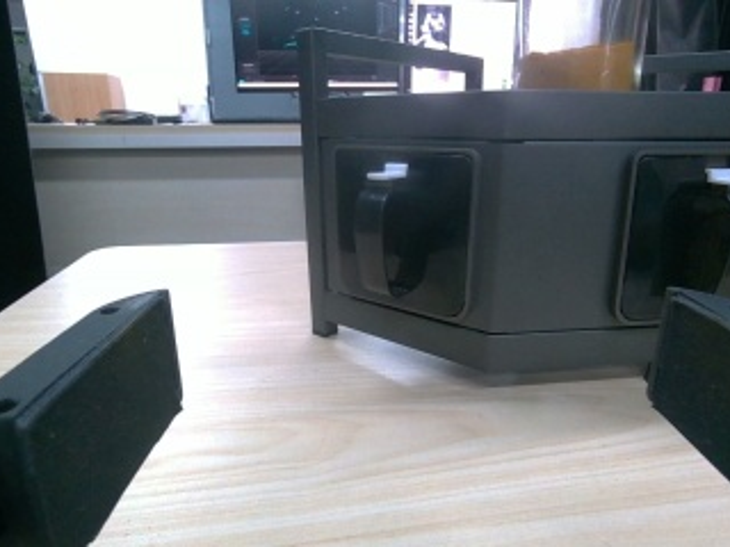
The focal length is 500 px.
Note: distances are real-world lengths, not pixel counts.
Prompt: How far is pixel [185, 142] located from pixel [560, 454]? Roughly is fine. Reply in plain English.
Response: Somewhere around 1.51 meters.

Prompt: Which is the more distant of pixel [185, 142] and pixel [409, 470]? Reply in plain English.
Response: Looks like pixel [185, 142].

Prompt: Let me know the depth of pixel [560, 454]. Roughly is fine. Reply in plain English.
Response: Depth: 0.18 meters.

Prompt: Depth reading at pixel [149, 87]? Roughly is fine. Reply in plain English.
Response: Somewhere near 3.29 meters.

